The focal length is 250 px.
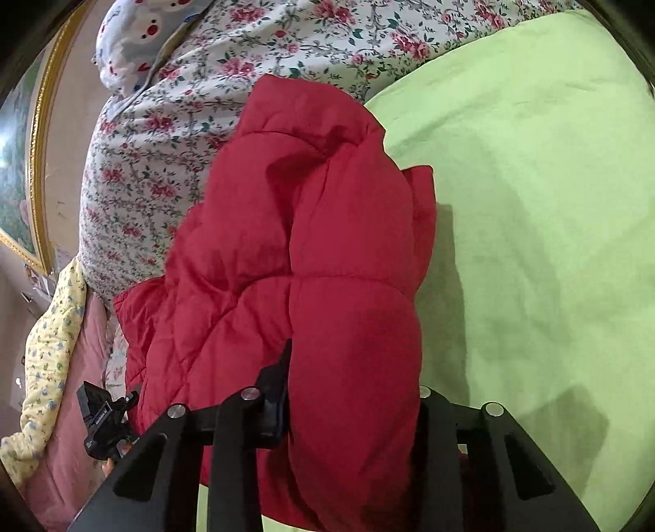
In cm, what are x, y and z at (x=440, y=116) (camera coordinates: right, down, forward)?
(10.4, -15.7, 18.7)

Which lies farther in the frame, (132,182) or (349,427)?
(132,182)

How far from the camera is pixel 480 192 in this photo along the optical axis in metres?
0.147

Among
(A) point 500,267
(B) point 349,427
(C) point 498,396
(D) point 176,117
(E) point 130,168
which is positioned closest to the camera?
(B) point 349,427

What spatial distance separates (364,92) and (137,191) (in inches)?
16.01

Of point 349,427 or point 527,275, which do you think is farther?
point 527,275

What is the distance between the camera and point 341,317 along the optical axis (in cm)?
8.3

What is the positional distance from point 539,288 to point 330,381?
0.121 m

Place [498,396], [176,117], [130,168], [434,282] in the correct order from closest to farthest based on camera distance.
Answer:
[498,396] → [434,282] → [176,117] → [130,168]

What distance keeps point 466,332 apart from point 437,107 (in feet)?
0.708

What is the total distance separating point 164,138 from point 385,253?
1.243ft

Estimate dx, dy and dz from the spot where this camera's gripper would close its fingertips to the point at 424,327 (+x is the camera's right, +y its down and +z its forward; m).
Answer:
(0.058, -0.006, 0.023)

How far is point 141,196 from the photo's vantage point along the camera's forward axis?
1.121 feet

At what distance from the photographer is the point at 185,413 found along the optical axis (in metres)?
0.064

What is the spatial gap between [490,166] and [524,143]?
0.038 m

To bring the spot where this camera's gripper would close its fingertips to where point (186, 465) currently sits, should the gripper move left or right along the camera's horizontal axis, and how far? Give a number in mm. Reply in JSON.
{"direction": "left", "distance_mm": 43}

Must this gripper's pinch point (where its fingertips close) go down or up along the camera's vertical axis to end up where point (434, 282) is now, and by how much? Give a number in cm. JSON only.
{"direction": "up", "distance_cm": 3.5}

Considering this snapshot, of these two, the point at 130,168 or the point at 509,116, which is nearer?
the point at 509,116

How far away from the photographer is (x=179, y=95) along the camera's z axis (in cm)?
23.0

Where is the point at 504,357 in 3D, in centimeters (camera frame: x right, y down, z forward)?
(9.3, 4.2, 10.8)

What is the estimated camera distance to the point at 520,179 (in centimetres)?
12.5

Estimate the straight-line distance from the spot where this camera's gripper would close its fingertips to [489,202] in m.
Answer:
0.138

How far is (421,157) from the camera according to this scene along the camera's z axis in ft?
0.633

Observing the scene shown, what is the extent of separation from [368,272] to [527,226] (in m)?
0.112

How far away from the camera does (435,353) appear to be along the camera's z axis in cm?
14.0

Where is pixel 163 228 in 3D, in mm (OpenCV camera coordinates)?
(-333, -102, 413)

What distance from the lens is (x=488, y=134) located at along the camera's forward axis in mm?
148
